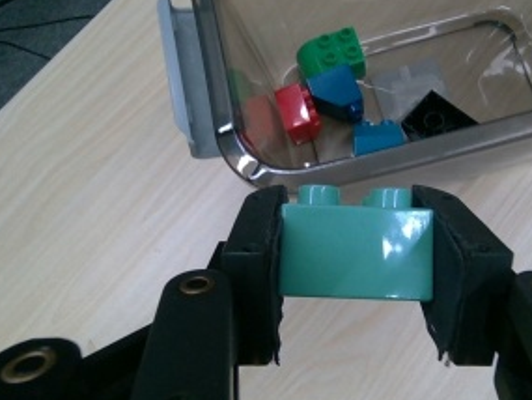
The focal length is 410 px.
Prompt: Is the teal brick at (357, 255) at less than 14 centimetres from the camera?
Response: Yes.

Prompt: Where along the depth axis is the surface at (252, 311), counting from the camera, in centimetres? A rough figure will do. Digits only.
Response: 8

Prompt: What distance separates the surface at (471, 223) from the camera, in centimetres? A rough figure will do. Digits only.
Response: 8

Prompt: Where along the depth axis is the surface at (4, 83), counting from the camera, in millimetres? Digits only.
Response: 1254

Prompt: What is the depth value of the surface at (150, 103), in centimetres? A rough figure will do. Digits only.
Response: 35

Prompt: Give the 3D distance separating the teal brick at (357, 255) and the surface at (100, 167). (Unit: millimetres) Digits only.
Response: 302

